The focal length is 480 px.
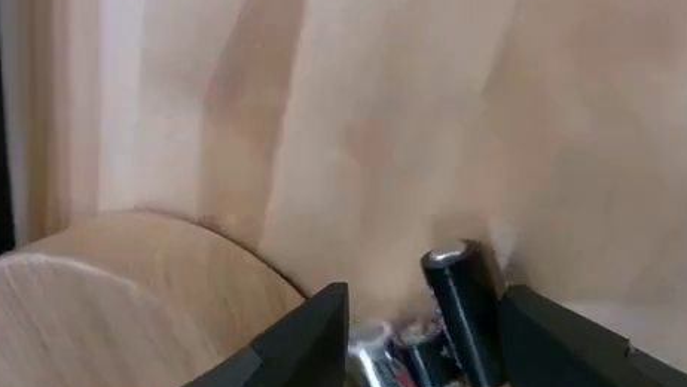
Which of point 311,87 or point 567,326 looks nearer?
point 567,326

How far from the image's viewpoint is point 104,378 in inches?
5.29

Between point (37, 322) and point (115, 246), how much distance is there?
33 mm

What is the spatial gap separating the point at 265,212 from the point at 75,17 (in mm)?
75

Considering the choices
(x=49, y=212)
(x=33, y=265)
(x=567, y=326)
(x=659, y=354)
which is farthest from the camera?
(x=49, y=212)

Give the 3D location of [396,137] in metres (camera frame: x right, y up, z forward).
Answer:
(0.013, 0.013, 0.113)

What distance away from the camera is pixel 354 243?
126 millimetres

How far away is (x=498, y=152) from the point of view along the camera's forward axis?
0.104m

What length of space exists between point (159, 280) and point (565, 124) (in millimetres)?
104

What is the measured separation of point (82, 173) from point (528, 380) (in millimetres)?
145

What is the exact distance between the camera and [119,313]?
12.6 centimetres

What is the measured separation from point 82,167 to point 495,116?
0.421ft

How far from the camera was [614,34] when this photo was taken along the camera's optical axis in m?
0.088

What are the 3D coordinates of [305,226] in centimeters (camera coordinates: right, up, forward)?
(-1.0, -0.9, 13.1)

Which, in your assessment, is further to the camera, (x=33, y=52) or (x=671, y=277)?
(x=33, y=52)

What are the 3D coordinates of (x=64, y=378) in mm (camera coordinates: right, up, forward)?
(-80, -53, 142)

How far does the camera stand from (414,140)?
0.364 feet

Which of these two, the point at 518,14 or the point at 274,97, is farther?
the point at 274,97

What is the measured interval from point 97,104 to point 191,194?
3.8cm

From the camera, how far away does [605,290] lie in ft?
0.333

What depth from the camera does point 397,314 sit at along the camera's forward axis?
126 millimetres

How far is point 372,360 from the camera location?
11.9cm

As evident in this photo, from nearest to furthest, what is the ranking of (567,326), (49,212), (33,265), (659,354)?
(567,326) < (659,354) < (33,265) < (49,212)
